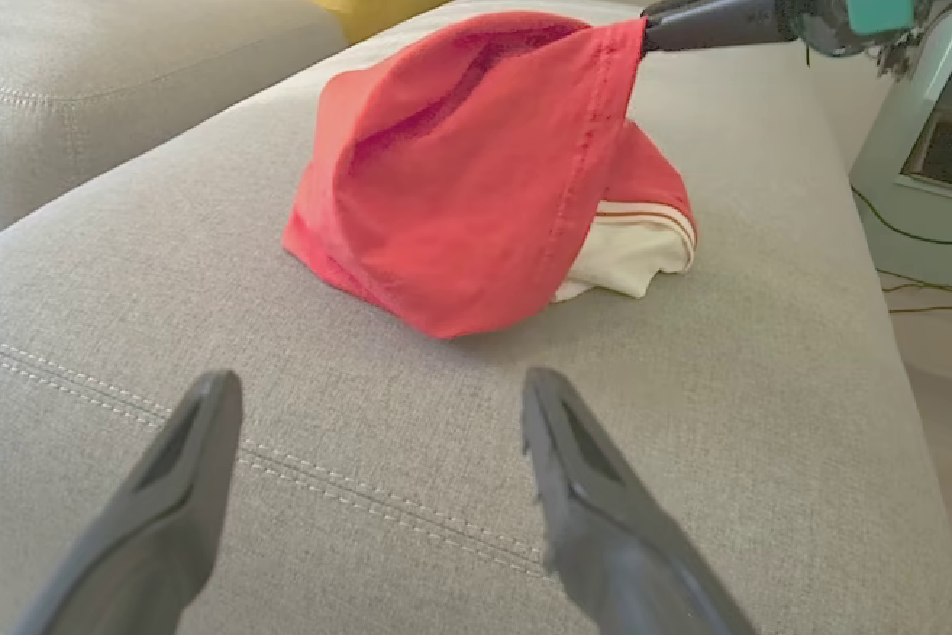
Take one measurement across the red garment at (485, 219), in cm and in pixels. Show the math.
True size: about 12.6 cm
Endpoints: (437, 31), (512, 324)
Apparent size = sqrt((512 - 437)^2 + (324 - 31)^2) = 302 px
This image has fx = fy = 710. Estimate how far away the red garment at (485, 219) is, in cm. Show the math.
Depth = focal length * true size / apparent size = 710 * 12.6 / 302 = 29.6 cm
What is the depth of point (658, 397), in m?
0.314
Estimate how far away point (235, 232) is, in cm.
39.1
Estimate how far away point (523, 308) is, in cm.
30.6
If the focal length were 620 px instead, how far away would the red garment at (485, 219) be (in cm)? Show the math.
Depth = focal length * true size / apparent size = 620 * 12.6 / 302 = 25.9 cm
